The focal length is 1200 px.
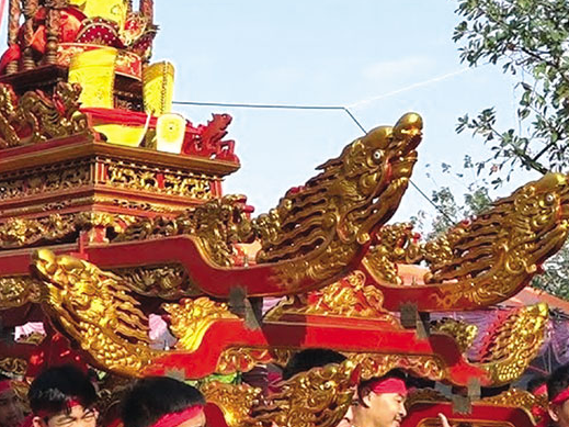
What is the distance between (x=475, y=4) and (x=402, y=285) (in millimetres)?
6716

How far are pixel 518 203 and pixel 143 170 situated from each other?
146cm

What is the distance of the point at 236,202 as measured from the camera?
12.6 ft

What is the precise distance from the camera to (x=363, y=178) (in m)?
3.50

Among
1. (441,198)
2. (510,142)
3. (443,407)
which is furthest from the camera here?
(441,198)

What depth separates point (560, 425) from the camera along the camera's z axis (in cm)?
448

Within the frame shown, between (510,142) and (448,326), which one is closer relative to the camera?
(448,326)

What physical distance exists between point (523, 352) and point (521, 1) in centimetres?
641

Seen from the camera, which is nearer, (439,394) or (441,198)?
(439,394)

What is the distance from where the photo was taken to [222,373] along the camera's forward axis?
4.18m

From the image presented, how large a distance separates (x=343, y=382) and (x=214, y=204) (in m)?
0.90

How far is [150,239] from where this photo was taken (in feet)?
13.0

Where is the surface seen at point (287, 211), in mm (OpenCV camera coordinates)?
(9, -6, 3780)

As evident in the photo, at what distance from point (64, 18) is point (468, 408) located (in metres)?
2.28

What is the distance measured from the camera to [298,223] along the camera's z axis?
3.75 metres

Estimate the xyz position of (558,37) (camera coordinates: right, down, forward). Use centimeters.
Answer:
(246, -157, 1102)

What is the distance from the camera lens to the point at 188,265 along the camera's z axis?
3.86 m

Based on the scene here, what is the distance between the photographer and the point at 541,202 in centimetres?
466

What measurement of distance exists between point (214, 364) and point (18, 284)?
89 centimetres

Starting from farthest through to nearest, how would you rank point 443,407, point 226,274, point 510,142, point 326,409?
point 510,142, point 443,407, point 226,274, point 326,409

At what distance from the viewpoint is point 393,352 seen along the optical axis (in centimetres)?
479

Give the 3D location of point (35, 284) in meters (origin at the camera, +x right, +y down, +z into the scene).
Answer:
(-0.88, 0.25, 4.19)

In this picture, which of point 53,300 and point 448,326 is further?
point 448,326
